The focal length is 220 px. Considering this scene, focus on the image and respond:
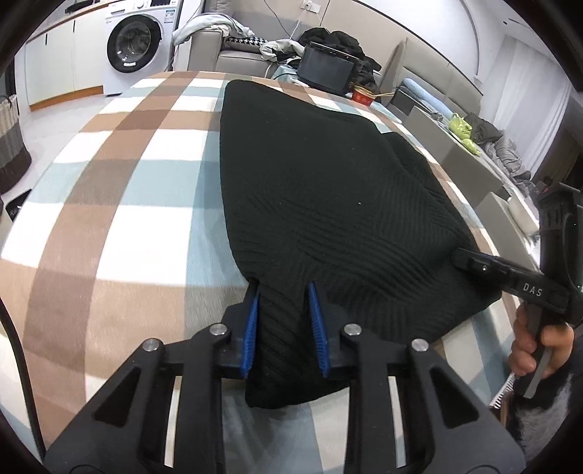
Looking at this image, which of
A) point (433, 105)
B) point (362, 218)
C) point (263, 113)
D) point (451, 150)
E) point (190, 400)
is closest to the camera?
point (190, 400)

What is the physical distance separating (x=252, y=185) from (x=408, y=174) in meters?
0.193

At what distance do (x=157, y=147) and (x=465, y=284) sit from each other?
36.6 cm

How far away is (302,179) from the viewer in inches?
7.75

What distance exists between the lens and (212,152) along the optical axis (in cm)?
23.5

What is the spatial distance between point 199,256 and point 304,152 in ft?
0.495

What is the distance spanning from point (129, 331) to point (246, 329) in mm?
90

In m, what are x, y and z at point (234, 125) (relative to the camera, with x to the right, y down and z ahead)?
(-0.057, -0.118, 0.231)

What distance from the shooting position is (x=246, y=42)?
1.288 m

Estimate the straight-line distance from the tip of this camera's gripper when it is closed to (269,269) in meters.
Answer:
0.015

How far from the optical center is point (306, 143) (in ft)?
0.795

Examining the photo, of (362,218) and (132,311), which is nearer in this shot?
(132,311)

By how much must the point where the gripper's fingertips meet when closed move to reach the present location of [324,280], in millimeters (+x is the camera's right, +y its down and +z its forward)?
(26, -3, 9)

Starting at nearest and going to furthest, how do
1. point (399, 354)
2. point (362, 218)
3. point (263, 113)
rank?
point (399, 354)
point (362, 218)
point (263, 113)

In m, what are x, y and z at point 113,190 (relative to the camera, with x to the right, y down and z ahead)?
(-0.161, -0.037, 0.164)

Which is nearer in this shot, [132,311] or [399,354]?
[399,354]

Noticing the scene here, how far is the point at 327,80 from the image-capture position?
3.005 feet

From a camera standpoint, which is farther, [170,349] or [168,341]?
[168,341]

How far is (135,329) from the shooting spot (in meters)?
0.109

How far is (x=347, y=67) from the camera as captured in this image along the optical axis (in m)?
0.866

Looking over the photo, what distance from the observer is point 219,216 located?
183 millimetres

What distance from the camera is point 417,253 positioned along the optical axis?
16.9 centimetres

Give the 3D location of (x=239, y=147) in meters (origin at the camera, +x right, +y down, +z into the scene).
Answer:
(-0.044, -0.081, 0.208)

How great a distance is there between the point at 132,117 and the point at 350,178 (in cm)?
31.6

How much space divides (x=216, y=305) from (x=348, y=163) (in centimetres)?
19.4

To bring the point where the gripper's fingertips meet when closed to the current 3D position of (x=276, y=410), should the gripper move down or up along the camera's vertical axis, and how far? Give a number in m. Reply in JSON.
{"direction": "down", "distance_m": 0.073}

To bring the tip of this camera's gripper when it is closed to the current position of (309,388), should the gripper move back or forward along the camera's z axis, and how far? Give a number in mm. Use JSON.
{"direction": "back", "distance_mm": 33}
